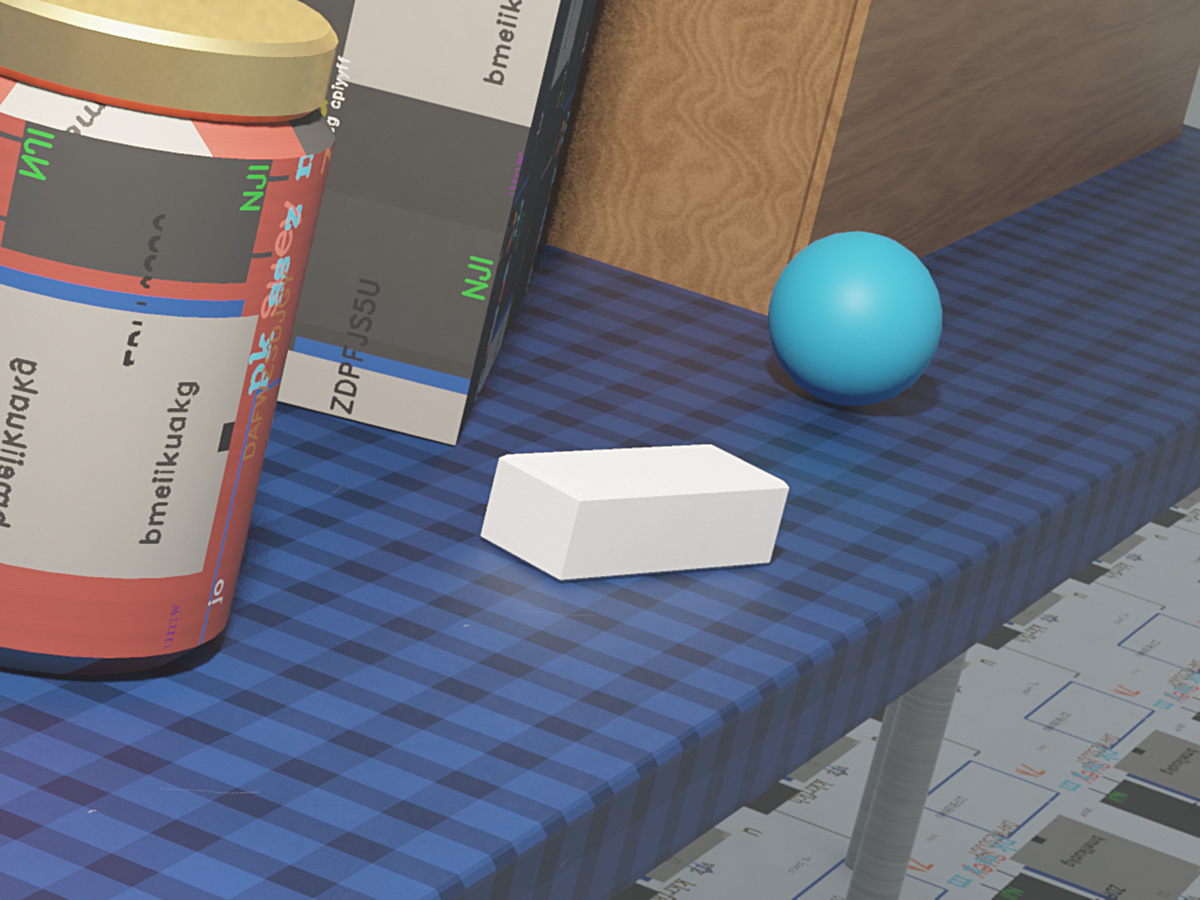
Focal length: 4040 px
the block at <633, 511> distance from lens: 874 millimeters.
nearer item, pixel <279, 343> vs the ball at <855, 318>: Pixel <279, 343>.
nearest to cam (pixel <377, 186>|pixel <1103, 507>): Pixel <377, 186>.
pixel <757, 318> distance to camera: 1142 millimeters.
pixel <756, 177> camera depth: 1142 millimeters.
pixel <757, 318> to the block at <633, 511> straight line: 275 millimeters.
